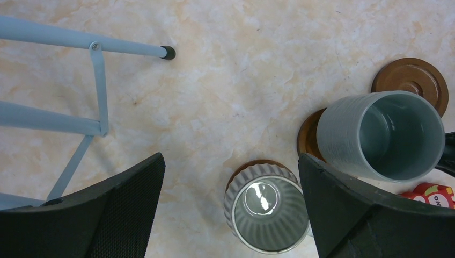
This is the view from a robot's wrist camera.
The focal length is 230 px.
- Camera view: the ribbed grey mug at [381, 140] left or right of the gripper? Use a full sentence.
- With respect to the fingers, the ribbed grey mug at [381, 140] is located on the right.
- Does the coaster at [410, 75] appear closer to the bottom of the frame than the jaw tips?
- No.
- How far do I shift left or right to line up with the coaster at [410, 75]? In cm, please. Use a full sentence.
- With respect to the gripper tips, the lateral displacement of the coaster at [410, 75] is 26.7 cm right.
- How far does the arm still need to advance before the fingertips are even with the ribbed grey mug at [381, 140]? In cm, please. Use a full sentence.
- In the pointing direction, the distance still to close between the jaws and the ribbed grey mug at [381, 140] is 10.3 cm.
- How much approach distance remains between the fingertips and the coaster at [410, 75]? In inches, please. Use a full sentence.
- Along the tool axis, the coaster at [410, 75] sits beyond the tool tip by 7.9 in.
